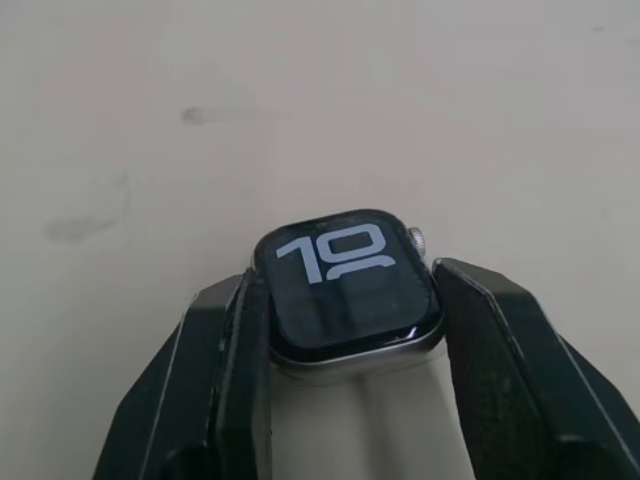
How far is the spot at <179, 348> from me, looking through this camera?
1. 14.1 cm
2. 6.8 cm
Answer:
2
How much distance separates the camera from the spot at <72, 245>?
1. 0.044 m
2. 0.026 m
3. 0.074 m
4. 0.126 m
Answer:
4
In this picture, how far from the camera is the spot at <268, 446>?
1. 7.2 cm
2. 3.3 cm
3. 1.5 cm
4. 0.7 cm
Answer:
1
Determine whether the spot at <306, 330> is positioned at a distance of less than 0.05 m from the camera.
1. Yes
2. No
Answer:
2
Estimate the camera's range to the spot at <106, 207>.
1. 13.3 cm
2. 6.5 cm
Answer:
1
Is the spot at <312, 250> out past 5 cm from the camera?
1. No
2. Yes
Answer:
2
